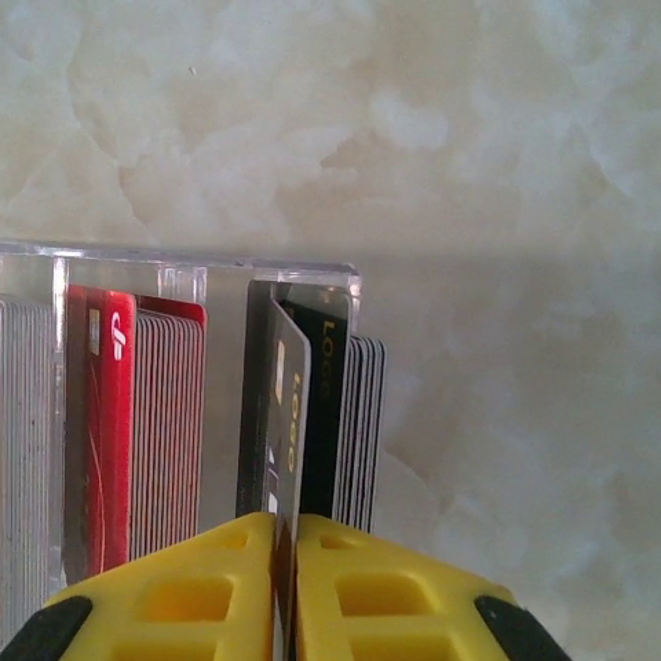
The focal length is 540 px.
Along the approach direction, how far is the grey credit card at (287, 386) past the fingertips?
About 0.5 in.
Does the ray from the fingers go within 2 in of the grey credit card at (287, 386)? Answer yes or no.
yes
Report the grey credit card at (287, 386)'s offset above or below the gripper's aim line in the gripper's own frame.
Up 0.9 in.
